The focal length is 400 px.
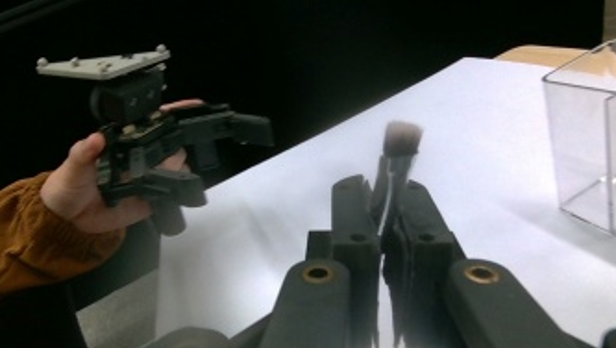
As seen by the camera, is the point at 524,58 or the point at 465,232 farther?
the point at 524,58

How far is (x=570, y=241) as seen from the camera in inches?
9.58

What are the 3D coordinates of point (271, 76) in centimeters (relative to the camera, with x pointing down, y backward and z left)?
(-27.0, -113.5, 10.0)

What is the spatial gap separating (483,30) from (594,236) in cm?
104.7

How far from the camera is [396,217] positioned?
0.09 m

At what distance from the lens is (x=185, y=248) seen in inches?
17.30

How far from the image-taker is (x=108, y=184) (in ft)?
0.89

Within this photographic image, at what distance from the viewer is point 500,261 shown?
25.4cm

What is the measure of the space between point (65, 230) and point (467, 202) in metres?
0.33

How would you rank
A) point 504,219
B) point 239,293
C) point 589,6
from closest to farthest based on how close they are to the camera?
point 504,219
point 239,293
point 589,6

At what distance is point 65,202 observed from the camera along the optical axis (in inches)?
12.90

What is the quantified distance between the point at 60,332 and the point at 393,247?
0.49 m

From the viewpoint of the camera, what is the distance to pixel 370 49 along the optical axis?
1.13 m

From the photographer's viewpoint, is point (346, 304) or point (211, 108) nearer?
point (346, 304)

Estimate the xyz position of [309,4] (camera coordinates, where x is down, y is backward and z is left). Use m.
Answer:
(-0.451, -1.082, -0.007)

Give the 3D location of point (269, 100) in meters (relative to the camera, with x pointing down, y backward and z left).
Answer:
(-0.206, -1.153, 0.107)

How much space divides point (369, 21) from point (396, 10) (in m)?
0.08

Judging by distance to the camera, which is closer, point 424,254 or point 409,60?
point 424,254

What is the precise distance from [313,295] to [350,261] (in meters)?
0.02

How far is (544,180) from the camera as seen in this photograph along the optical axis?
301 millimetres

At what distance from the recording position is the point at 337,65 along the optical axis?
113.7 centimetres

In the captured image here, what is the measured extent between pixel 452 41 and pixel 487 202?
3.150 feet

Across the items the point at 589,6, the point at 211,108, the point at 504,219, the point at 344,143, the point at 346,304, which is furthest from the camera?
the point at 589,6
